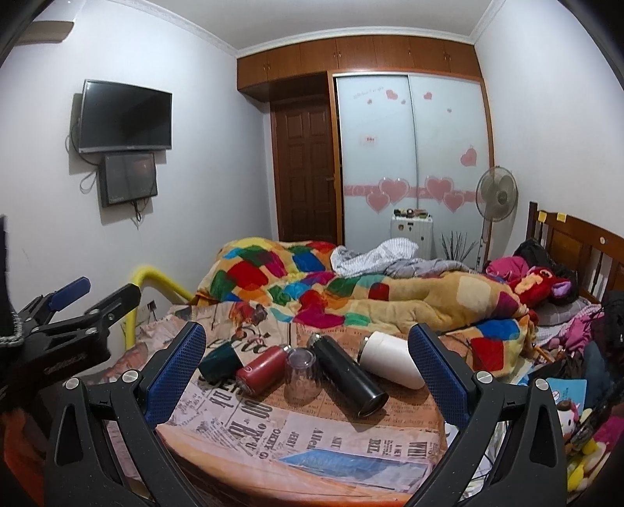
Prompt: Give the depth of the spot at x=151, y=313 relative to the camera. Reply in plain English.
Response: The spot at x=151, y=313 lies at roughly 1.31 meters from the camera.

Prompt: Give me the range from the camera to the spot at x=350, y=110. Reply in plain English.
Response: Relative to the camera, the spot at x=350, y=110 sits at a depth of 1.87 meters.

Prompt: For the spot at x=190, y=280 and the spot at x=334, y=434, which is farther from the camera? Reply in plain English.
Response: Of the spot at x=190, y=280 and the spot at x=334, y=434, the more remote from the camera is the spot at x=190, y=280.

